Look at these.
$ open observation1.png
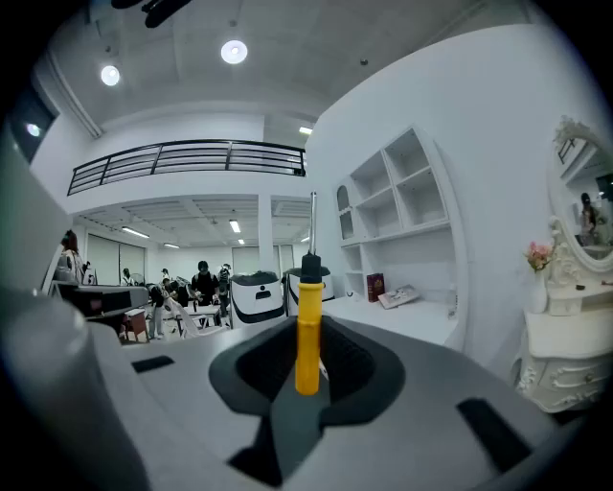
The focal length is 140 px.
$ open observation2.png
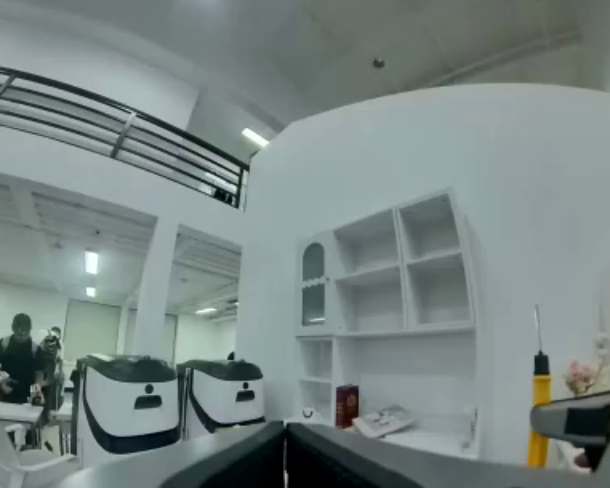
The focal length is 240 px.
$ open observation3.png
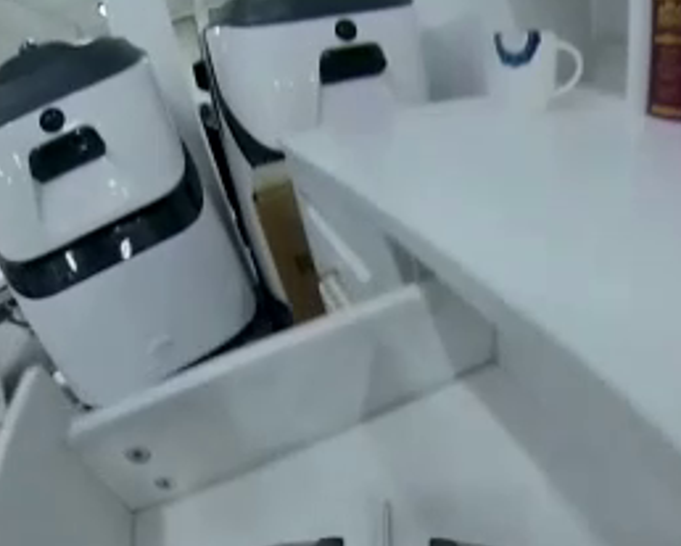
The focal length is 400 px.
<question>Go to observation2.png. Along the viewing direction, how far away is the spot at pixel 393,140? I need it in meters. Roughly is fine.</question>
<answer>1.8</answer>
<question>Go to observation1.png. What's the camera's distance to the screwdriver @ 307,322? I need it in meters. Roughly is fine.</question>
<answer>0.1</answer>
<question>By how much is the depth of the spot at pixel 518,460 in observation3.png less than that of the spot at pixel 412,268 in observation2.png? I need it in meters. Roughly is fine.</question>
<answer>1.0</answer>
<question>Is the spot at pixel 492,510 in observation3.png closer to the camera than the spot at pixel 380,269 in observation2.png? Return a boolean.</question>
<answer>True</answer>
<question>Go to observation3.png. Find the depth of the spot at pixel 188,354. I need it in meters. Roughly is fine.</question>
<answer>1.1</answer>
